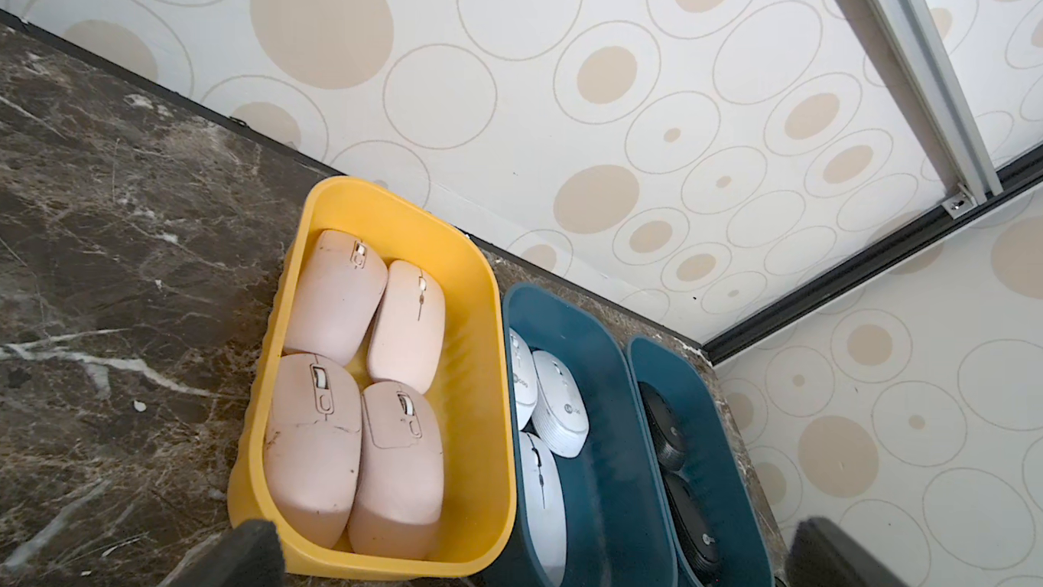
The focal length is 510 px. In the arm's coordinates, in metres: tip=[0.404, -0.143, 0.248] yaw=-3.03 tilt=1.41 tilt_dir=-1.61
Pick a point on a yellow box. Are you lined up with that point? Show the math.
Yellow box: pixel (470, 291)
Spot straight below the gripper: below the picture
Gap right in the picture ≈ 0.098 m
Gap up in the picture ≈ 0.281 m
Picture right, in the arm's axes = (cos(yaw), sin(yaw)) = (cos(-3.03), sin(-3.03)) = (-0.994, -0.111)
Picture up, in the arm's axes = (-sin(yaw), cos(yaw)) = (0.111, -0.994)
Move = gap right · picture right + gap up · picture up = 0.098 · (-0.994, -0.111) + 0.281 · (0.111, -0.994) = (-0.066, -0.290) m
New position = tip + move = (0.404, -0.143) + (-0.066, -0.290) = (0.338, -0.433) m
Length of the move = √((-0.066)² + (-0.290)²) = 0.297 m
Lined up (within 0.02 m)? 0.297 ≥ 0.02, so no
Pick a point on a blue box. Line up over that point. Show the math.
Blue box: pixel (622, 499)
Spot straight below the gripper: below the picture
Gap right in the picture ≈ 0.290 m
Gap up in the picture ≈ 0.179 m
Picture right, in the arm's axes = (cos(yaw), sin(yaw)) = (cos(-3.03), sin(-3.03)) = (-0.994, -0.111)
Picture up, in the arm's axes = (-sin(yaw), cos(yaw)) = (0.111, -0.994)
Move = gap right · picture right + gap up · picture up = 0.290 · (-0.994, -0.111) + 0.179 · (0.111, -0.994) = (-0.268, -0.210) m
New position = tip + move = (0.404, -0.143) + (-0.268, -0.210) = (0.136, -0.353) m
Length of the move = √((-0.268)² + (-0.210)²) = 0.340 m
Lined up already (within 0.02 m)? 0.340 ≥ 0.02, so no
